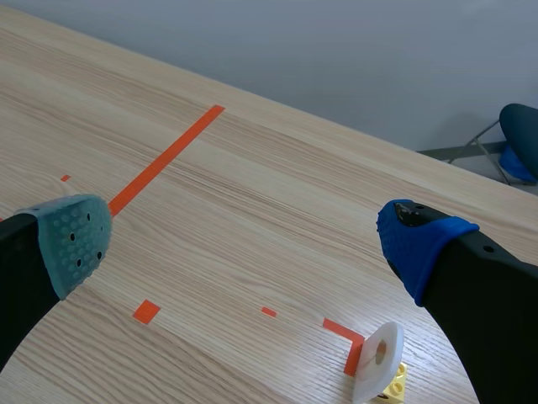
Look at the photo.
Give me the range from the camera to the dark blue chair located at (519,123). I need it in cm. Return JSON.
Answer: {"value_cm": 115}
